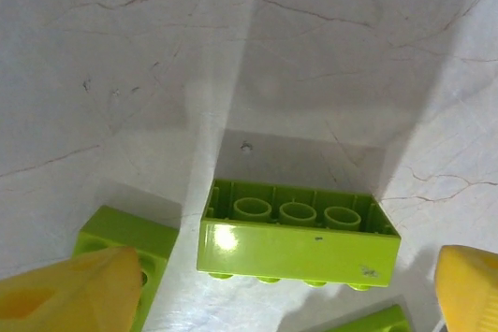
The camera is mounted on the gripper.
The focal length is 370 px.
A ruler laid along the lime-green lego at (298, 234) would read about 64 mm.
